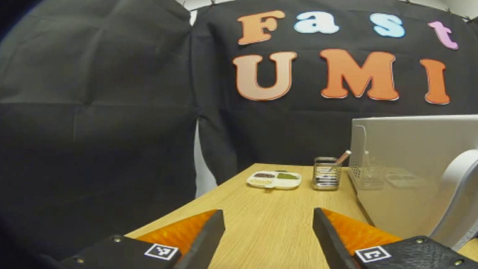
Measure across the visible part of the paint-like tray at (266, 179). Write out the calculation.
Real span ≈ 17.1 cm
Edge pixels: (248, 178), (300, 181)
Span in pixels = √((300 − 248)² + (181 − 178)²) = 52 px
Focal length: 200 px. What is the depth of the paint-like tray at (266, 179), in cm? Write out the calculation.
Distance from the camera = focal length × real span ÷ span in pixels = 200 × 17.1 ÷ 52 = 65.8 cm
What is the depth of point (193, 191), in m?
1.098
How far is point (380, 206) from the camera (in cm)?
29.5
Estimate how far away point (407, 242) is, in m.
0.069
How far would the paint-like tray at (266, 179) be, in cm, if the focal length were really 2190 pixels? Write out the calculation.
Distance from the camera = focal length × real span ÷ span in pixels = 2190 × 17.1 ÷ 52 = 720.2 cm
